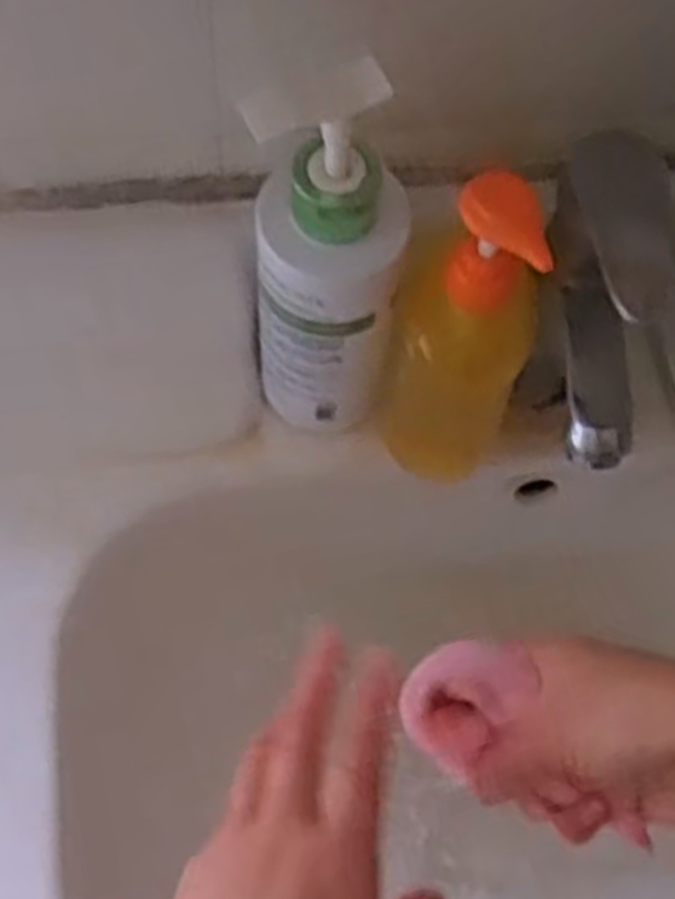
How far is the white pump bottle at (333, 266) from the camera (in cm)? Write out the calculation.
Opposite edges: (317, 71), (345, 432)
Real size ≈ 16.5 cm
Apparent size = sqrt((345 - 317)^2 + (432 - 71)^2) = 362 px
Focal length ≈ 1100 px
Distance = focal length * real size / apparent size = 1100 * 16.5 / 362 = 50.1 cm
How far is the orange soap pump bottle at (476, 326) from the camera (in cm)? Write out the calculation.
Opposite edges: (503, 170), (425, 478)
Real size ≈ 14.9 cm
Apparent size = sqrt((503 - 425)^2 + (478 - 170)^2) = 318 px
Distance = focal length * real size / apparent size = 1100 * 14.9 / 318 = 51.5 cm
